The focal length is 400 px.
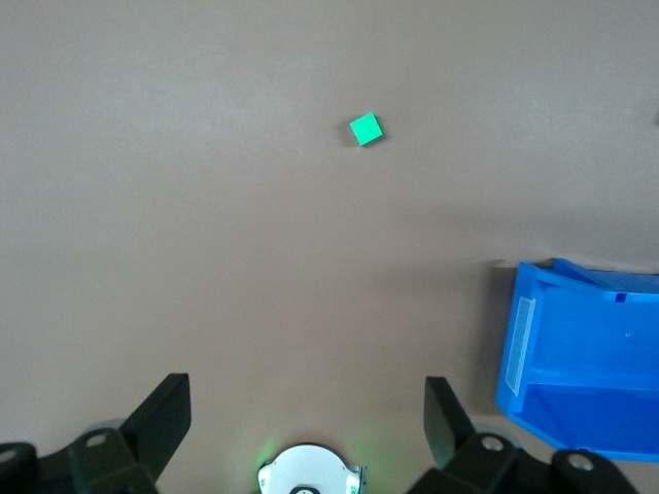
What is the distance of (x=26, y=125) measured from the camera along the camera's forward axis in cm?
59.8

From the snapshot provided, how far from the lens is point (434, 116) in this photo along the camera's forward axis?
1.842 feet

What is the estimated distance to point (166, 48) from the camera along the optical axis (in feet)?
1.836

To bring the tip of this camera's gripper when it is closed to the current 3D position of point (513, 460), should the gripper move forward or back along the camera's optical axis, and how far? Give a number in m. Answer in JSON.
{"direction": "back", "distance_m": 0.066}

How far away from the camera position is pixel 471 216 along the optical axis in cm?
59.2

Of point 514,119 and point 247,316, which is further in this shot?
point 247,316

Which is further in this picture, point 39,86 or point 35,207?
point 35,207

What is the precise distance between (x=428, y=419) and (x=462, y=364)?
553mm

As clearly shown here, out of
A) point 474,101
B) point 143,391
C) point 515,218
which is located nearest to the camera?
point 474,101

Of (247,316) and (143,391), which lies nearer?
(247,316)

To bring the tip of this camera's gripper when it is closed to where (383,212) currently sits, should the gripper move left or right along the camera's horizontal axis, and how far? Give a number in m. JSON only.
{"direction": "right", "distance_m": 0.086}

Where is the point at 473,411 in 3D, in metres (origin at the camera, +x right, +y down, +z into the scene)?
(0.237, 0.270, 0.670)

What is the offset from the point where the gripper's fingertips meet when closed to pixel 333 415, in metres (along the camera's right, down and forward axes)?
(0.011, 0.221, 0.524)

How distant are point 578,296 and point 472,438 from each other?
61.0 centimetres

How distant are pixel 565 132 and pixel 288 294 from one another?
0.470 m

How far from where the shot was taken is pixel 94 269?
0.649m

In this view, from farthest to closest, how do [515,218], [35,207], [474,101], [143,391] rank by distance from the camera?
[143,391] > [35,207] > [515,218] > [474,101]

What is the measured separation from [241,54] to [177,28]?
95 mm

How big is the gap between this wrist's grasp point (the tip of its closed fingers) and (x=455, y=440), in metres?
0.068

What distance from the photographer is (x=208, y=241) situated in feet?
2.052

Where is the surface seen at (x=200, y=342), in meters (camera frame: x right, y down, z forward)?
(-0.223, 0.153, 0.670)

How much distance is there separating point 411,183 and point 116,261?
48.3cm

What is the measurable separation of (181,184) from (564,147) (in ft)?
1.844

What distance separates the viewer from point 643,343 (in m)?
0.624

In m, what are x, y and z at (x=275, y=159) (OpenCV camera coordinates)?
(-0.084, -0.136, 0.588)

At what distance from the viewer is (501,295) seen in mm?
619

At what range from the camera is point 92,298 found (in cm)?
66.2
